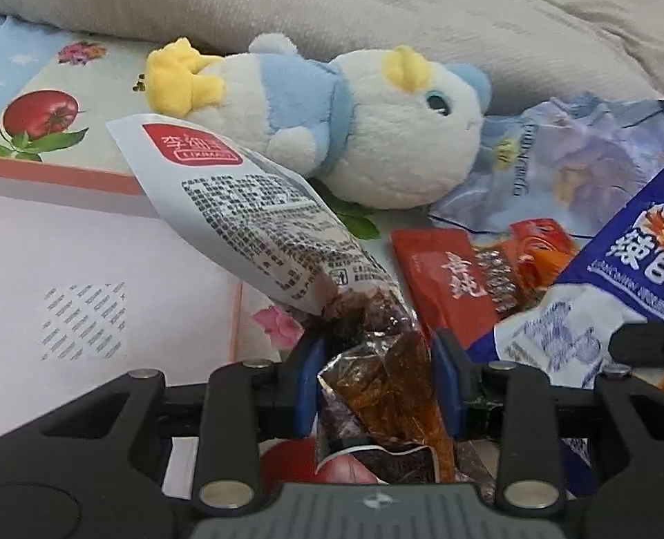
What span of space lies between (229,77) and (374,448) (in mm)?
259

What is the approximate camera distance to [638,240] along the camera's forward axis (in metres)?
0.225

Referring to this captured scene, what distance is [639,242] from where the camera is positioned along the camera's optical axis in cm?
22.4

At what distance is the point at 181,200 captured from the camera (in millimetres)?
136

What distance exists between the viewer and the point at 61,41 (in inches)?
17.70

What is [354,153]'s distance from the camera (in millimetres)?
336

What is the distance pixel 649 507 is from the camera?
0.171ft

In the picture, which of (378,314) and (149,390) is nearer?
(149,390)

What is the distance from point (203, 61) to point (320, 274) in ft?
0.825

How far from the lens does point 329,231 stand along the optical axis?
15.9cm

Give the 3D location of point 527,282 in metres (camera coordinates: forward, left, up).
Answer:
(0.339, -0.133, -0.010)

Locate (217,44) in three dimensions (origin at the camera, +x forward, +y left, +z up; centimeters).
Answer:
(44.2, 11.0, 20.5)

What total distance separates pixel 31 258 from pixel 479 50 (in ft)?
1.367

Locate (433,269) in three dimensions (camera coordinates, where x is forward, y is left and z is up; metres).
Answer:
(0.343, -0.067, 0.000)

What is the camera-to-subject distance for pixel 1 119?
0.363 metres

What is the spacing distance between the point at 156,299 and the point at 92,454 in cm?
24.2

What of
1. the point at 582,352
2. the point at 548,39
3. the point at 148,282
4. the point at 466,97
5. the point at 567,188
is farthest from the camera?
the point at 548,39

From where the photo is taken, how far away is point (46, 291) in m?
0.283

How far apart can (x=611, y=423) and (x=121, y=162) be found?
37.2cm

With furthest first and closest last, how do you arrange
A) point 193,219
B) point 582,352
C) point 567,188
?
1. point 567,188
2. point 582,352
3. point 193,219

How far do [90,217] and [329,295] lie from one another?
0.246 meters

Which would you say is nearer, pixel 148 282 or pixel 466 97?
pixel 148 282

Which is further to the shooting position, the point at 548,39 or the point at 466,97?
the point at 548,39
